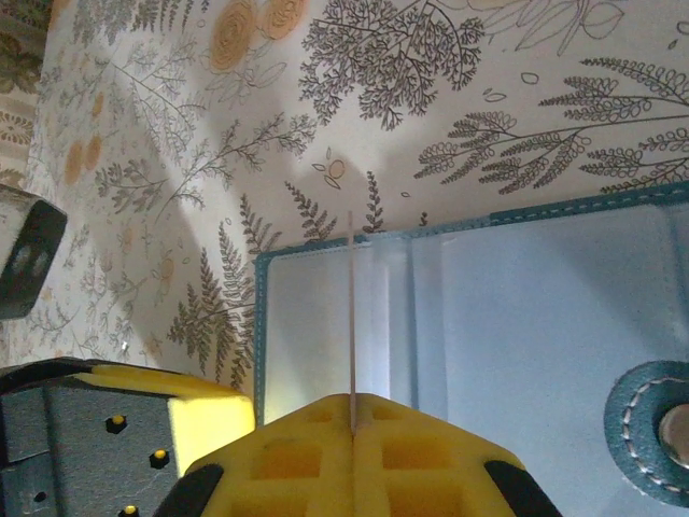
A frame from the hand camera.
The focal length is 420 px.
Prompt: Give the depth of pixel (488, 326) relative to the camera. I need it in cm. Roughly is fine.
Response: Pixel (488, 326) is at a depth of 12 centimeters.

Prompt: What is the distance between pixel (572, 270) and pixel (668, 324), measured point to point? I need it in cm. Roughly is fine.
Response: Pixel (668, 324) lies at a distance from pixel (572, 270) of about 2 centimeters.

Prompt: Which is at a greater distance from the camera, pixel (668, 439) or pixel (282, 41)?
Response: Of pixel (668, 439) and pixel (282, 41), the one sitting further away is pixel (282, 41).

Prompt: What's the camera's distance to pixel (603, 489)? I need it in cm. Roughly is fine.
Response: In camera coordinates, pixel (603, 489) has a depth of 9 centimeters.

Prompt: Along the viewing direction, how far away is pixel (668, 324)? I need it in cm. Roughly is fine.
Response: The camera sees pixel (668, 324) at a depth of 9 centimeters.

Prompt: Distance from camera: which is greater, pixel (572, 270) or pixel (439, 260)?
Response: Of pixel (572, 270) and pixel (439, 260), the one sitting further away is pixel (439, 260).

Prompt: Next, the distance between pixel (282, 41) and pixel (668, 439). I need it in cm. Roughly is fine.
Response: The distance from pixel (282, 41) to pixel (668, 439) is 20 centimeters.

